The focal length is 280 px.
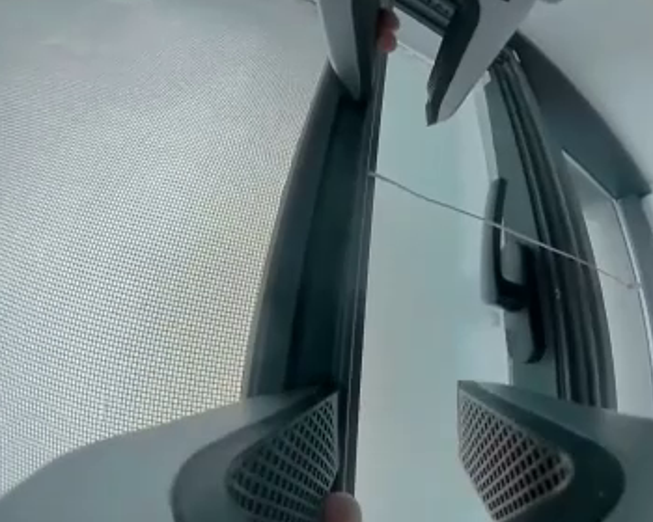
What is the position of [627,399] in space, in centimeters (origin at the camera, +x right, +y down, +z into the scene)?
(59.4, 30.3, 33.5)

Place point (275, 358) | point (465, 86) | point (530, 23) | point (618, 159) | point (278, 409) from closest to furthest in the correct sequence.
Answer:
1. point (278, 409)
2. point (275, 358)
3. point (465, 86)
4. point (530, 23)
5. point (618, 159)

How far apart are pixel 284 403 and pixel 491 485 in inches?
2.76

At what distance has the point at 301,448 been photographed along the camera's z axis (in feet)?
0.225

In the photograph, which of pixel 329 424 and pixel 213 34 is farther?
pixel 213 34

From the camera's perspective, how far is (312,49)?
0.964 ft

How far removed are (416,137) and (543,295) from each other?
219 millimetres

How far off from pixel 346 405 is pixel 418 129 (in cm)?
30.4

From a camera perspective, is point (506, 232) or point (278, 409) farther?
point (506, 232)

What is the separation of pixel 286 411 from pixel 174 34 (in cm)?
35.6

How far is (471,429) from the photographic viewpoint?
7.9 cm

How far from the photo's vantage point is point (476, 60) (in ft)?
0.380

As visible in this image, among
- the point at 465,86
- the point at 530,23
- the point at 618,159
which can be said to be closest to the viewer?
the point at 465,86

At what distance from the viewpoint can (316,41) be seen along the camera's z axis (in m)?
0.300

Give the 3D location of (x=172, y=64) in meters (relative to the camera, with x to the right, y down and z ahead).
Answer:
(-0.157, -0.184, 0.234)

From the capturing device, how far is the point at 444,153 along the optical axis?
29.6 cm

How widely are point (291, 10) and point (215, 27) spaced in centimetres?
11.2

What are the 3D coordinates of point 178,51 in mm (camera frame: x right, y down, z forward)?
(-159, -204, 239)

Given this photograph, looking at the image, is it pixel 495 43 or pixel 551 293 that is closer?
pixel 495 43

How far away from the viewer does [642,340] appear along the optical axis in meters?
0.417

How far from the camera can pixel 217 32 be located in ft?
0.849

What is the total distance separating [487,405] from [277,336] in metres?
0.072

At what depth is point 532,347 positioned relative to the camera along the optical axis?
0.202 m
